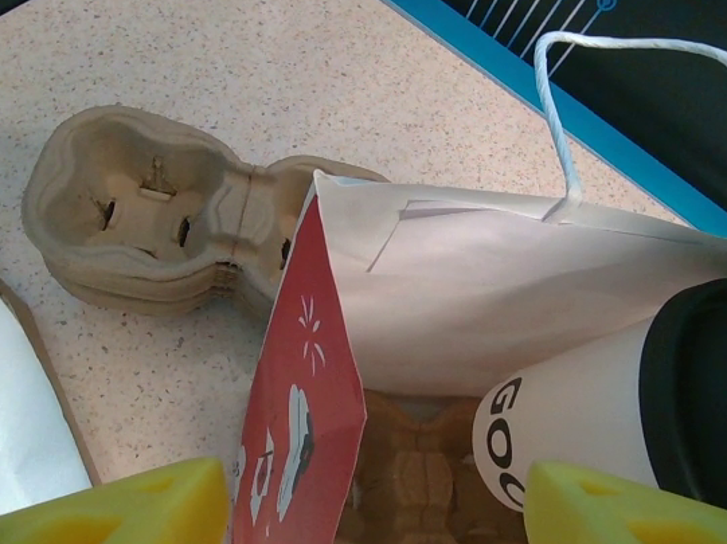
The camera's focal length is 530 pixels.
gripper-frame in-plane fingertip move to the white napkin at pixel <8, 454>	19.6 cm to the left; 12.9 cm down
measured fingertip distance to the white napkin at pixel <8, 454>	27.1 cm
